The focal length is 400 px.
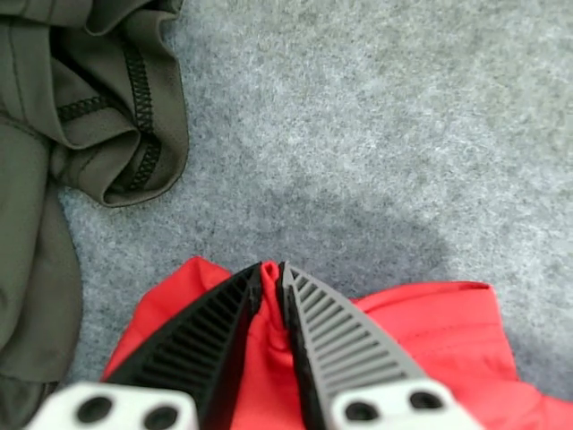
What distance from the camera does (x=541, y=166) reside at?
0.158 m

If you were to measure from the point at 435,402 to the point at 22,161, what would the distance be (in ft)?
0.473

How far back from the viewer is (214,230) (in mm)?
159

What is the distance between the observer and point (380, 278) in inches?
6.38

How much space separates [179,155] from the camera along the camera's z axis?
149 millimetres

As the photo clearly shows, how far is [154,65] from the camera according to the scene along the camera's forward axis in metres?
0.147

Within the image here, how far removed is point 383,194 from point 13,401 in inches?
6.20

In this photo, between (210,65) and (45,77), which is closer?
(45,77)

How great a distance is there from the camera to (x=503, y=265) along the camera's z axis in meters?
0.162

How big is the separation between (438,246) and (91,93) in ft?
0.464

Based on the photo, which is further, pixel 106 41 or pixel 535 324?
pixel 535 324

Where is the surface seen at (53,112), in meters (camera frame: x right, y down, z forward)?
(-0.074, -0.033, 0.128)

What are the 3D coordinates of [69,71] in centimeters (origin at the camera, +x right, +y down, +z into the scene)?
(-7.5, -5.0, 14.0)

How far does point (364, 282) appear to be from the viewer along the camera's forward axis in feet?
0.532

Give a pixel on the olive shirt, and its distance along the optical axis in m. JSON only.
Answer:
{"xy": [36, 179], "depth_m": 0.142}

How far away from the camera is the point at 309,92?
15.3 centimetres

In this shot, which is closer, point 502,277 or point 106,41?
point 106,41
